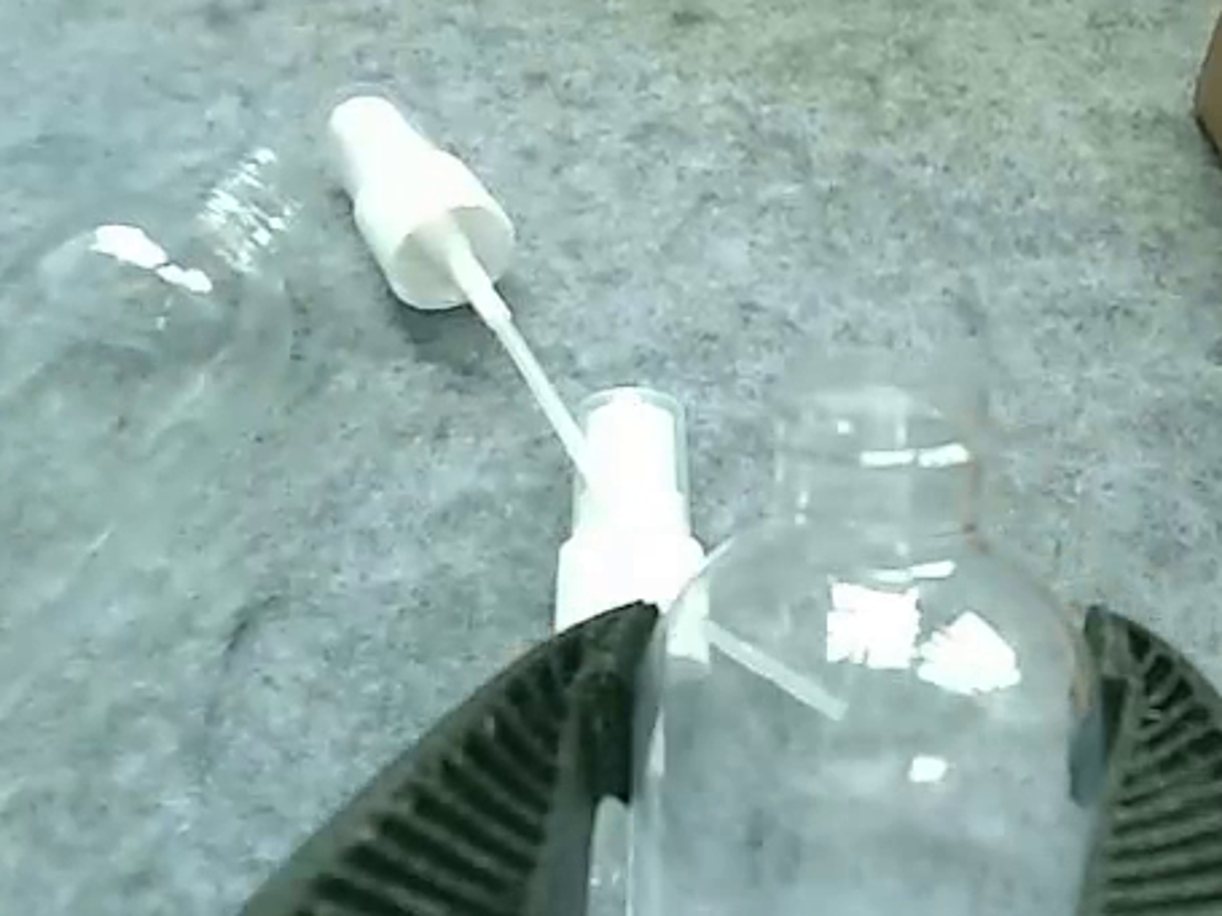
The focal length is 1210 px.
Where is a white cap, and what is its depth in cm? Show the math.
Location: (406, 189)
Endpoints: (360, 231), (460, 164)
Size in pixels = sqrt((460 - 360)**2 + (231 - 164)**2) = 120 px
True size ~ 2.1 cm
Distance = focal length * true size / size in pixels = 1210 * 2.1 / 120 = 21.2 cm
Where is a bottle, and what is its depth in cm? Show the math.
Location: (874, 734)
Endpoints: (637, 701), (1099, 710)
Size in pixels = sqrt((1099 - 637)**2 + (710 - 701)**2) = 462 px
True size ~ 4.3 cm
Distance = focal length * true size / size in pixels = 1210 * 4.3 / 462 = 11.3 cm
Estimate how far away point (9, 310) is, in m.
0.215
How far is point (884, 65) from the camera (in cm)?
24.4
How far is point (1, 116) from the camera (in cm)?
23.5
